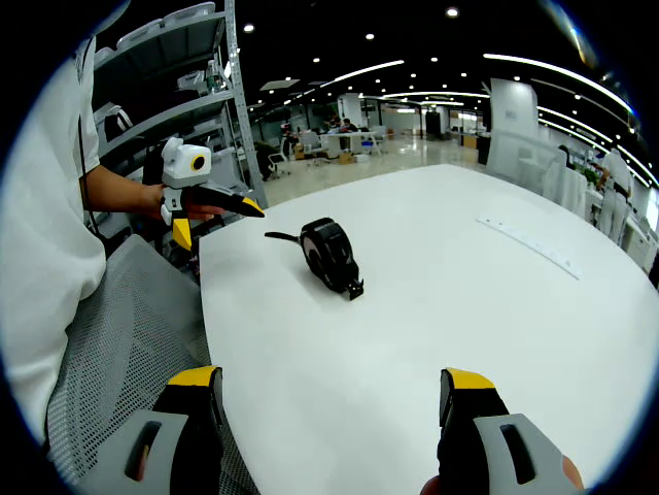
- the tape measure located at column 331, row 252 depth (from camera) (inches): 10.7
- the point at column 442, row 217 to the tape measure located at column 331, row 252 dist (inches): 12.0
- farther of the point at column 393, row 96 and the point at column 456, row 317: point at column 393, row 96
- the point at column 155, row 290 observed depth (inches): 9.6
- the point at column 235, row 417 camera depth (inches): 6.4
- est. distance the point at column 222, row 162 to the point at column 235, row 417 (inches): 51.1
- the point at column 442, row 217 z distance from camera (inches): 17.0
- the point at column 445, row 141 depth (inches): 182.5
